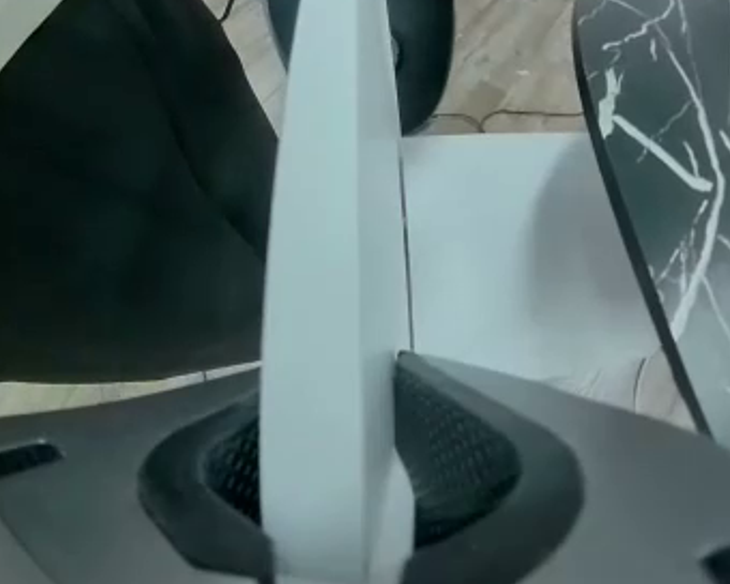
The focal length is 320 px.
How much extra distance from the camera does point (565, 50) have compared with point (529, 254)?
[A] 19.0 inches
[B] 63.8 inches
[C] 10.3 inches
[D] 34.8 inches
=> A
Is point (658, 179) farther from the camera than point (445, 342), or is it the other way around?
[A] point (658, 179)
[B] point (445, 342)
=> B
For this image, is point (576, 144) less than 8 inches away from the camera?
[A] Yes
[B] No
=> B
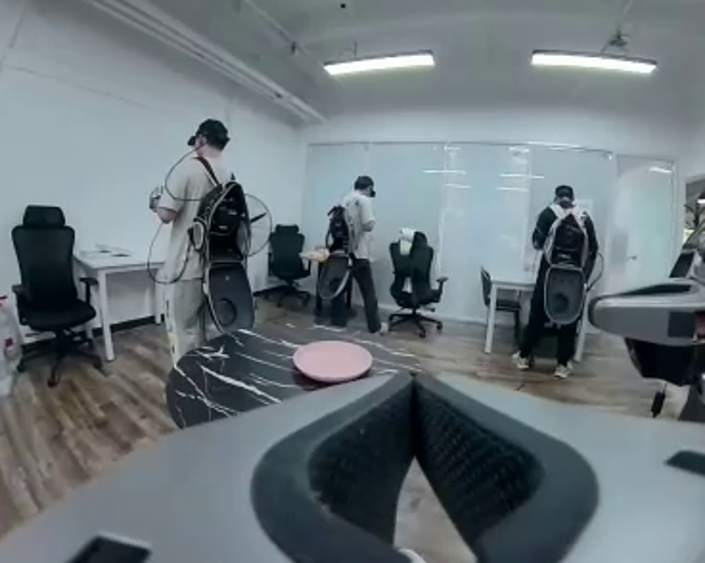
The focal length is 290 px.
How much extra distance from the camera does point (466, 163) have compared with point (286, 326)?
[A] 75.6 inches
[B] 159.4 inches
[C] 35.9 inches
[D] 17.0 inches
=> A
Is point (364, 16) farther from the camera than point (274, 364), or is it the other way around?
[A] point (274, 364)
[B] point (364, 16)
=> B
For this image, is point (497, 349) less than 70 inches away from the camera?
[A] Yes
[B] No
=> B
